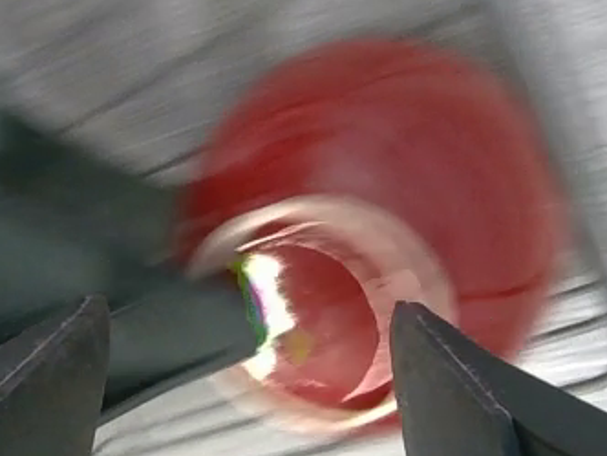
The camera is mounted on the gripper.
Give the depth of the spot at pixel x=150, y=436 relative to the camera.
32.7cm

Looking at this photo, would you say the spot at pixel x=130, y=440 is nearer to the camera than the spot at pixel x=465, y=70? Write 1 for yes and 0 for no.
0

How far does the camera sit from the spot at pixel x=8, y=380?
9.3cm

distance from camera to the spot at pixel x=63, y=15?
29.1cm

quick check: the spot at pixel x=176, y=103 or the spot at pixel x=44, y=447 closer to cam?
The spot at pixel x=44, y=447

